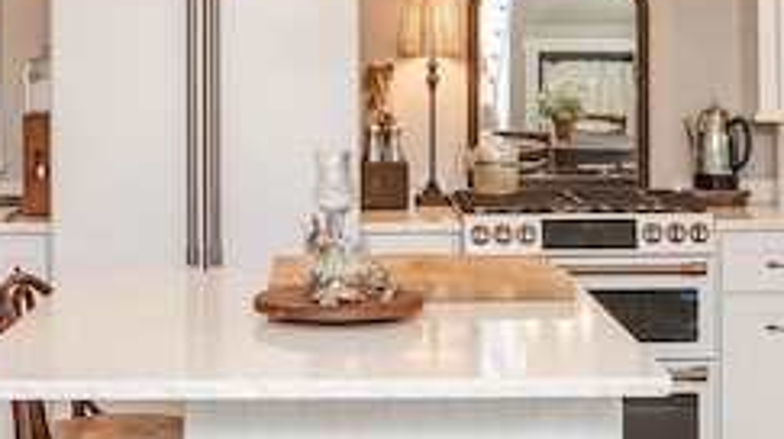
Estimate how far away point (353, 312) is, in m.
2.898
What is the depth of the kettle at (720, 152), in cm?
538.7
